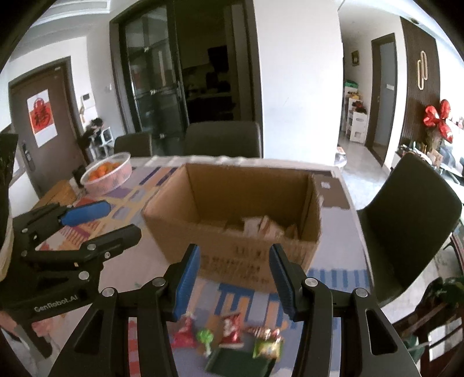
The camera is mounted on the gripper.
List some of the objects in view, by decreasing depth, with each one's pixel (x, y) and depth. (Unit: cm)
white storage drawer: [358, 132], 263.2 cm
dark chair: [139, 144], 84.3 cm
dark chair: [230, 139], 76.4 cm
pink plastic basket: [99, 187], 54.4 cm
cardboard box: [204, 206], 38.1 cm
red candy wrapper: [263, 333], 19.9 cm
red candy wrapper: [184, 337], 19.9 cm
green lollipop: [205, 336], 19.6 cm
red candy wrapper: [231, 338], 19.6 cm

